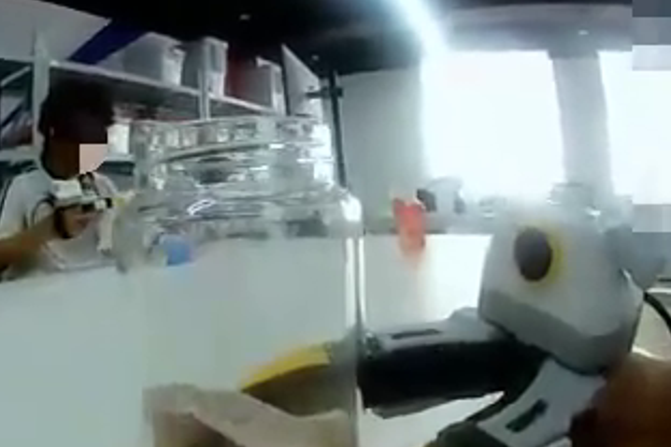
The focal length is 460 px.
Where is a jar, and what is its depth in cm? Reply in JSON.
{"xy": [239, 228], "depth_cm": 9.9}
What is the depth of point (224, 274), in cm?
10.3
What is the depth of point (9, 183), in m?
1.21
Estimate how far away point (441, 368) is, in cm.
19.3
